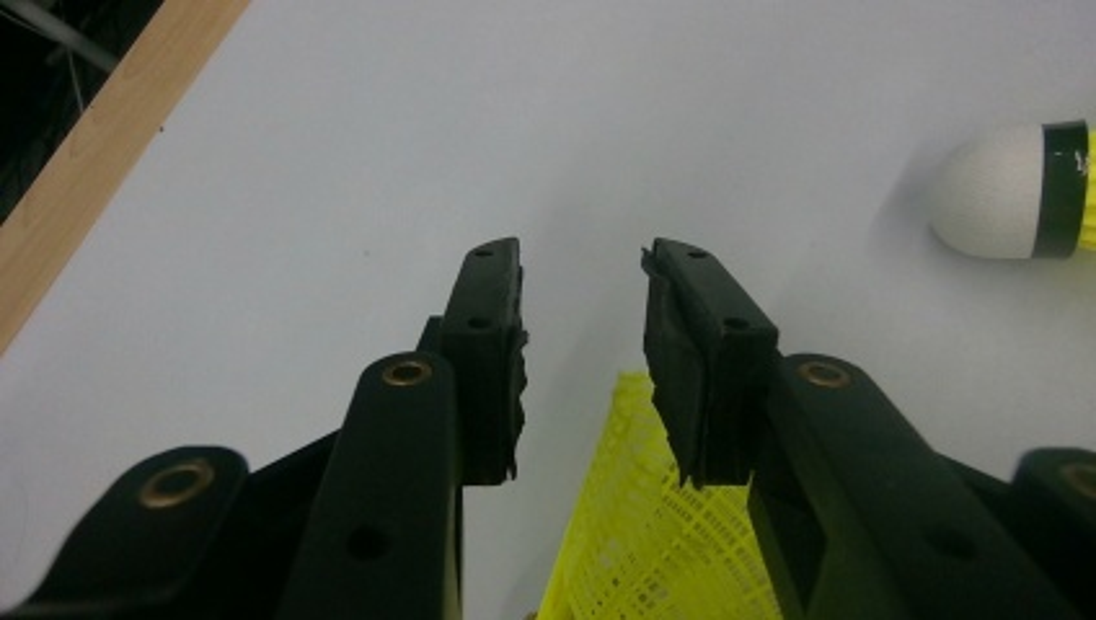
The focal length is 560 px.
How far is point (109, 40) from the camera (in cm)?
128.7
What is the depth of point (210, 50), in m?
0.264
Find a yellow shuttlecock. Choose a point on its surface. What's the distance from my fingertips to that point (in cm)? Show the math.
Where the fingertips would meet: pixel (598, 320), depth ≈ 11.2 cm
Yellow shuttlecock: pixel (1014, 189), depth ≈ 10.5 cm
Ahead = object depth - fingertip depth = 10.5 - 11.2 = -0.7 cm
Right of the fingertips ≈ 7.8 cm
Down from the fingertips ≈ -2.5 cm
Total distance = √(ahead² + right² + down²) = √((-0.7)² + 7.8² + (-2.5)²) = 8.2 cm
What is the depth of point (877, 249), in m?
0.134
